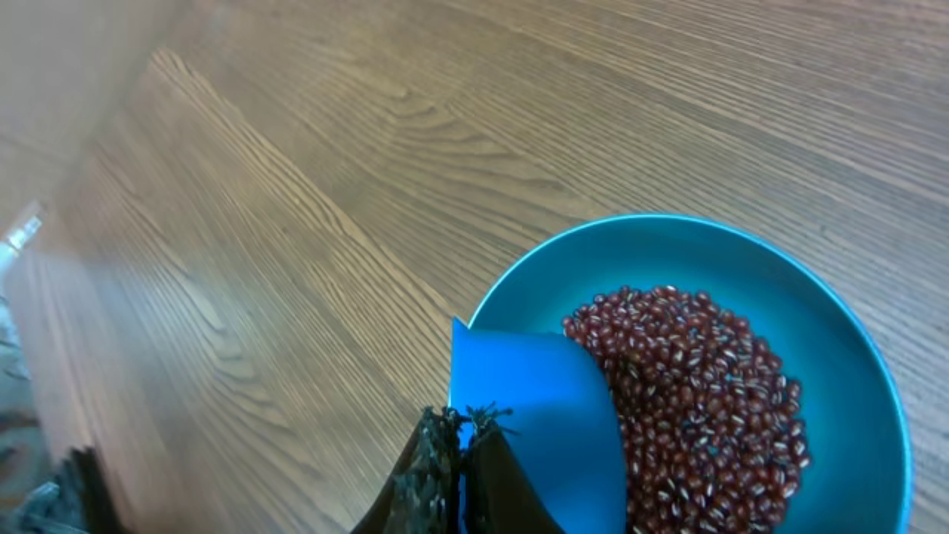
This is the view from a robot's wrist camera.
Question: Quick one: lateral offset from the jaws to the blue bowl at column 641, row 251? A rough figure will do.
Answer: 8cm right, approximately.

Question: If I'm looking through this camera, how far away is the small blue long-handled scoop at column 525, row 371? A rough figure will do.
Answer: Depth: 14cm.

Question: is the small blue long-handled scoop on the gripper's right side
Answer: yes

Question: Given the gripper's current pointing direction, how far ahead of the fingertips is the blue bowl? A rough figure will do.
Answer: That'd be 14cm.

